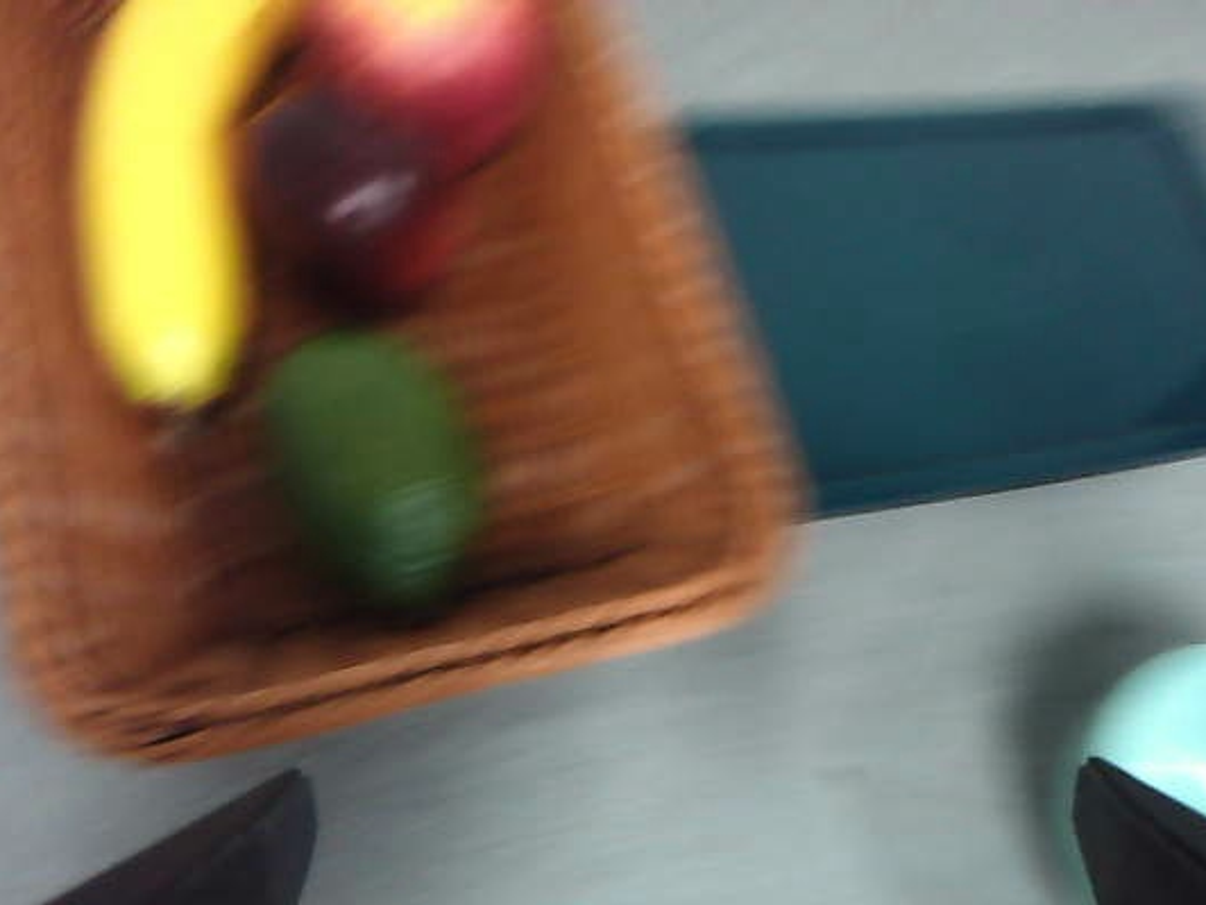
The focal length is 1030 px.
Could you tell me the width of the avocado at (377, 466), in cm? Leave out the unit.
5.1
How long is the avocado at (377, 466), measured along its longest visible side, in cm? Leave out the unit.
7.8
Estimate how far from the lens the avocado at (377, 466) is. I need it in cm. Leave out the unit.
27.1
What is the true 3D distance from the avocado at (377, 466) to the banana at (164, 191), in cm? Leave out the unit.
10.1
